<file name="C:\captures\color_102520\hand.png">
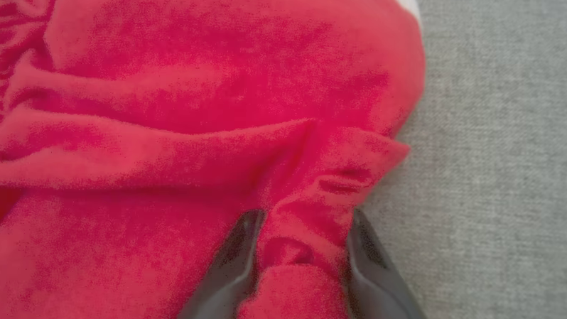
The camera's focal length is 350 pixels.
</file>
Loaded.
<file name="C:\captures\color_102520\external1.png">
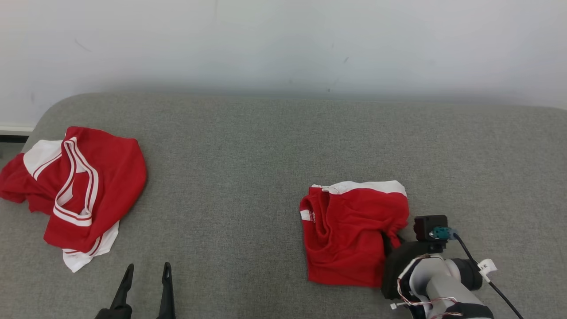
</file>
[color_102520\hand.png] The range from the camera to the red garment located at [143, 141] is 9.9 centimetres.
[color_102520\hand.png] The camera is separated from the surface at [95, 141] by 10.3 centimetres.
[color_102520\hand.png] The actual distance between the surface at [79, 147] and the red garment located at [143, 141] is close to 2.0 centimetres.
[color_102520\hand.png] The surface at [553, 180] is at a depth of 9.3 centimetres.
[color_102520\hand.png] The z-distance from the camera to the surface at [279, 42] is 10.0 centimetres.
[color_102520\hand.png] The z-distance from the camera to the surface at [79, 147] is 10.4 centimetres.
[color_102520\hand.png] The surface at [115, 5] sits 10.3 centimetres from the camera.
